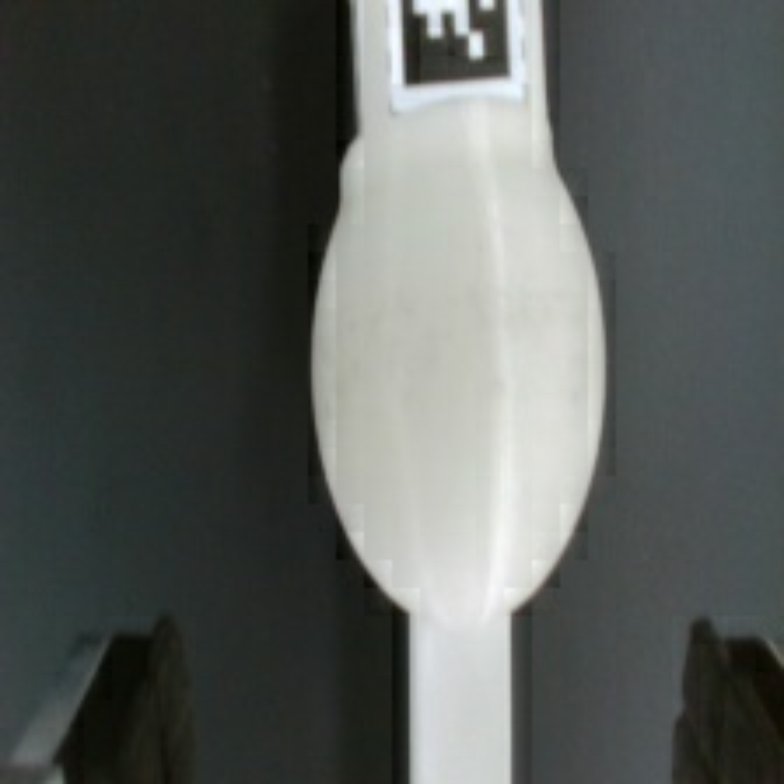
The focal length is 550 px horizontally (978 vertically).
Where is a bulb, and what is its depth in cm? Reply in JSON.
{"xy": [456, 386], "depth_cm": 9.1}
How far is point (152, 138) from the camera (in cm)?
14.2
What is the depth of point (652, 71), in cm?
14.8
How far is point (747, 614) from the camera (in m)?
0.157
